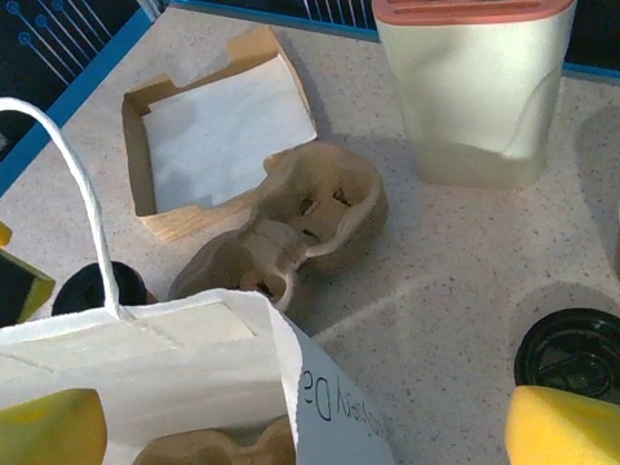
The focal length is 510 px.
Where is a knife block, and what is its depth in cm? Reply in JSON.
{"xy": [475, 53], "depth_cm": 33.7}
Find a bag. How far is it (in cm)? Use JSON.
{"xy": [140, 363], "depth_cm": 26.1}
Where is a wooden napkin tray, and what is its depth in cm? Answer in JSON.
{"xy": [217, 131], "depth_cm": 62.1}
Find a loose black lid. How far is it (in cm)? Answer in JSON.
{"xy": [589, 357], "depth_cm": 35.7}
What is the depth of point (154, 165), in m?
0.624
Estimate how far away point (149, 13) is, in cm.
86.7
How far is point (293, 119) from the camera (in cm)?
59.0
